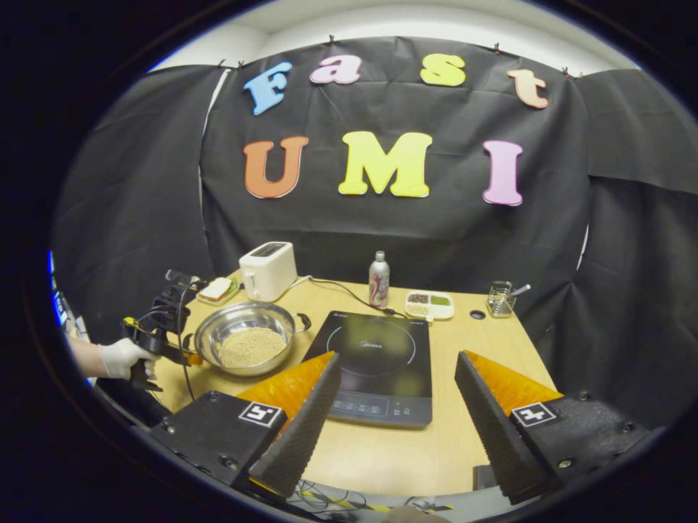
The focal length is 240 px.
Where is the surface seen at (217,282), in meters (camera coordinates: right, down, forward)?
(-0.537, 0.087, 0.825)

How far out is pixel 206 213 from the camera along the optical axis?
1073 mm

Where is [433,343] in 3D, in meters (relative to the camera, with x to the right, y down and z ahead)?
(0.205, 0.235, 0.527)

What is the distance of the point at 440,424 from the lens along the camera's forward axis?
292 mm

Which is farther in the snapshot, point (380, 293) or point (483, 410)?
point (380, 293)

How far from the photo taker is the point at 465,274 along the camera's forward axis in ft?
2.763

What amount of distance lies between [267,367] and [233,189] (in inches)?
37.76

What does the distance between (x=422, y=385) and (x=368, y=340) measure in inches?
7.16

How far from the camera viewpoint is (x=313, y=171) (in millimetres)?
902

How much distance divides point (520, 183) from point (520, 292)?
488mm

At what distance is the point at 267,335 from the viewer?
1.835 ft

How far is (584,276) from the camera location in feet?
1.935

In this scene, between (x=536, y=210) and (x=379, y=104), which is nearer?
(x=536, y=210)

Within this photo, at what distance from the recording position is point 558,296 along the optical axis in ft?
2.361

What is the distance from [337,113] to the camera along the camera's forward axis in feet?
2.650

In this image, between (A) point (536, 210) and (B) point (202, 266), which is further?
(B) point (202, 266)

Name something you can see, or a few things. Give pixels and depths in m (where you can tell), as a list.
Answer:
- pot (245, 345): 0.519 m
- black induction cooktop (376, 359): 0.443 m
- small wire holder (502, 301)
- snack tray (429, 305): 0.691 m

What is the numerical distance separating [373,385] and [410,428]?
0.386 ft
